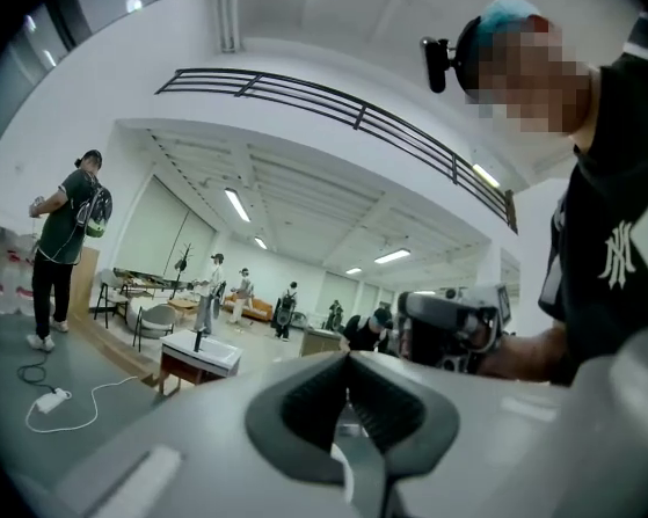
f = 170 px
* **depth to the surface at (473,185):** 7 feet.
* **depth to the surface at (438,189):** 5 feet.
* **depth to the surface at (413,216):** 8 feet.
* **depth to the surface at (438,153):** 6 feet.
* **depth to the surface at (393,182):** 5 feet.
